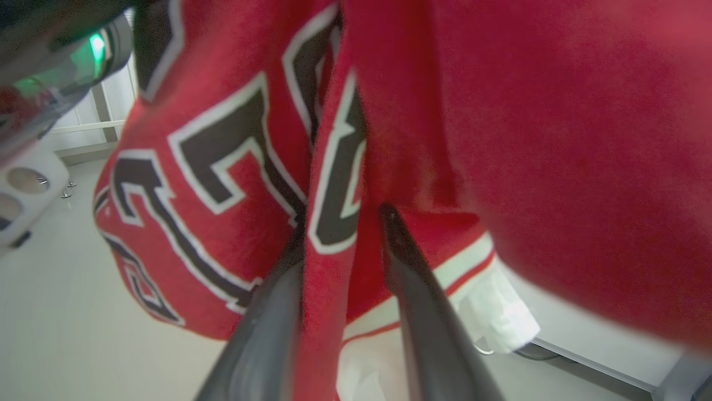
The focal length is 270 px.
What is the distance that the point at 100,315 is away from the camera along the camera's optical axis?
1.609ft

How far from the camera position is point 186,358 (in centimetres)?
53.2

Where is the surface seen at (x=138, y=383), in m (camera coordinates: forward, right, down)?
(0.458, -0.376, 0.322)

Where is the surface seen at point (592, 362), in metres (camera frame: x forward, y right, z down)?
(0.571, 0.533, 0.360)

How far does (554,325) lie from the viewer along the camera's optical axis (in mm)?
594

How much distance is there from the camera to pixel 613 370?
55.1 centimetres

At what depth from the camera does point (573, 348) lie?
0.59 metres

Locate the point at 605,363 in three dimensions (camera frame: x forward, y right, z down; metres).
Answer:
(0.557, 0.551, 0.356)

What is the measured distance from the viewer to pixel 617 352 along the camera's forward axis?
537 millimetres

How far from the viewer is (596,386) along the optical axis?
24.02 inches

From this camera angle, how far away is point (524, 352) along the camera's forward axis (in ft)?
2.18

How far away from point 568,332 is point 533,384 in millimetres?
154

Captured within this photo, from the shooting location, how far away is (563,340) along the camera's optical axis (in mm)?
593
